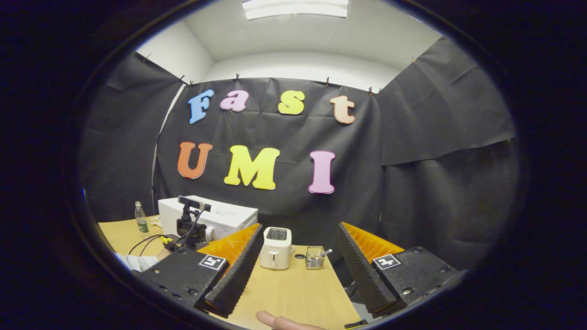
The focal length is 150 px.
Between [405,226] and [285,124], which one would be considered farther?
[285,124]

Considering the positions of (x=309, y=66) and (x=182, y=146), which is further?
(x=309, y=66)

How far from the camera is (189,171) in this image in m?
0.873

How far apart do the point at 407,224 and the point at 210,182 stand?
4.129 ft

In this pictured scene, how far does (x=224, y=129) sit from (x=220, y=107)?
243mm

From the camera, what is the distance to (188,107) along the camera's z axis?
90.7 cm

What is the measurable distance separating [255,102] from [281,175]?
2.163 feet

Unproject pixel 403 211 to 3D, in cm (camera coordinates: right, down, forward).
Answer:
(60.3, 27.2, 61.7)

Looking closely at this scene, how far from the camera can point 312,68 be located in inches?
43.69

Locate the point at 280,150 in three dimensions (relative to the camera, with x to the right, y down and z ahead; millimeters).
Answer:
(-96, -130, 951)

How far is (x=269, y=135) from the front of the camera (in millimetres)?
959

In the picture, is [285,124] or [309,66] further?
[309,66]

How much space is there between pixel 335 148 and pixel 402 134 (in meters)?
0.469

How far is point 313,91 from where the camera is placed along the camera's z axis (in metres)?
1.010

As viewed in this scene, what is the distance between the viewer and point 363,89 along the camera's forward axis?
103.0 centimetres

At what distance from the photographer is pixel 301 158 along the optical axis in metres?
0.940

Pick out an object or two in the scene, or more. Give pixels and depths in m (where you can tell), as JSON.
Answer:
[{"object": "oven", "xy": [215, 217], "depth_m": 0.468}, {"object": "pale sleeve", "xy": [135, 262]}]

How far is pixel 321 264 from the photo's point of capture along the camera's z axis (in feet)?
1.653
